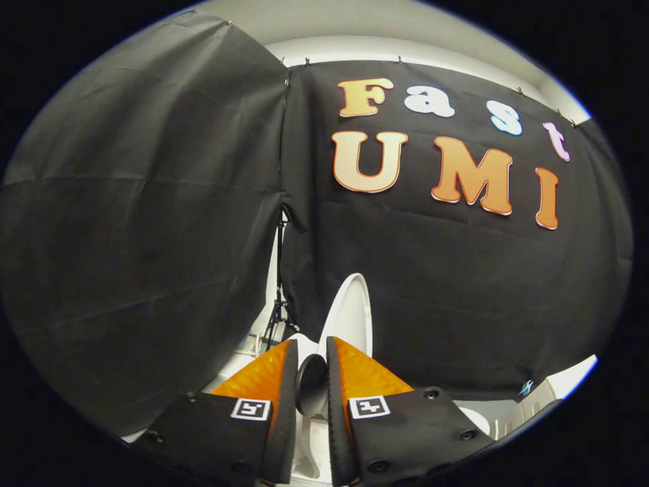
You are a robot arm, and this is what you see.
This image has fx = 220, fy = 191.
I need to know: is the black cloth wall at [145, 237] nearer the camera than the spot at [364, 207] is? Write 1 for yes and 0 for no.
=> 1
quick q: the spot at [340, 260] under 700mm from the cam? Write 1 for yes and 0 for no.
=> 0
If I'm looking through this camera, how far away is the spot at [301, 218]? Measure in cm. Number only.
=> 115.8
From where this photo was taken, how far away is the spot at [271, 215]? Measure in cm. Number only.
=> 107.6
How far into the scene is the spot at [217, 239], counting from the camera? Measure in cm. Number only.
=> 75.9
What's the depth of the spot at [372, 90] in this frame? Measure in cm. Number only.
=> 90.6
